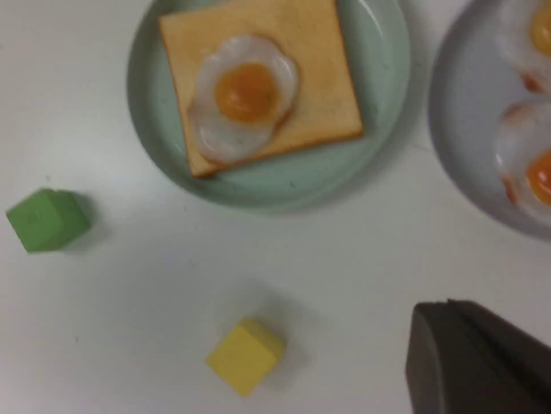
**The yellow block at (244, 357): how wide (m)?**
0.043 m

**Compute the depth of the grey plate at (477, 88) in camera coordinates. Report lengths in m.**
0.328 m

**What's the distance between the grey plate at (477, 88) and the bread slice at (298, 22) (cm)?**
11.9 cm

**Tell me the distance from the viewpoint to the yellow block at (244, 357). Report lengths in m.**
0.329 m

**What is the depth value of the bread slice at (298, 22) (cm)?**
32.8 cm

